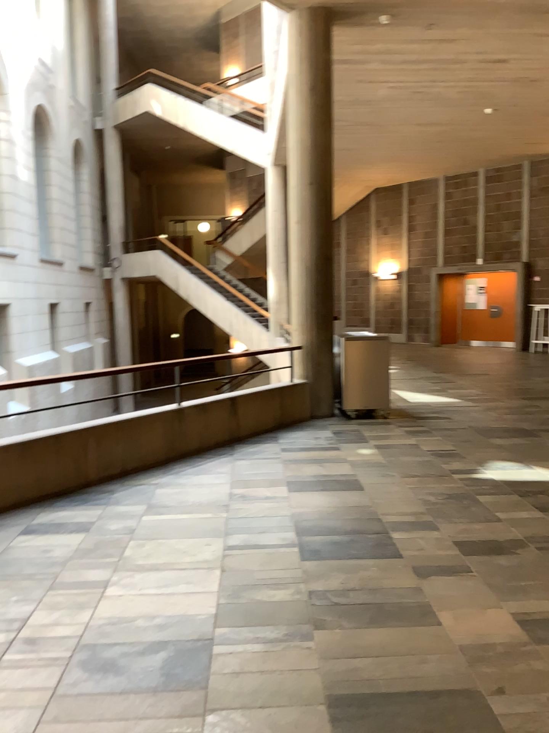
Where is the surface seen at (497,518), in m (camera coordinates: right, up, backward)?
(1.48, -1.06, -4.03)

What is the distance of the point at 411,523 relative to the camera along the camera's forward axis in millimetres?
3975

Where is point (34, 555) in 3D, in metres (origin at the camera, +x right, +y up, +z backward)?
(-1.43, -1.18, -3.63)

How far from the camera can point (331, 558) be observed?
3.49m

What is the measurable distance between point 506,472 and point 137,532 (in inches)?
116

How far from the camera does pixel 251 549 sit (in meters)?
3.63

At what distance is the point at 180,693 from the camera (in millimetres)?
2357

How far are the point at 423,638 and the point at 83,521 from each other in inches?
96.9

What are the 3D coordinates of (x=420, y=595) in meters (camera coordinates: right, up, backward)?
(0.73, -1.18, -3.04)

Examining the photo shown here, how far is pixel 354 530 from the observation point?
12.8 ft

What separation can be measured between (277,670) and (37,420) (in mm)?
3060

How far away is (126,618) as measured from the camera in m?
2.90

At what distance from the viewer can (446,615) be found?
284 cm

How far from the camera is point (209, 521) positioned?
13.5 feet

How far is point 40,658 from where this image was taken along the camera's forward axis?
8.46 feet

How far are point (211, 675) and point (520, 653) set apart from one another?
1285mm
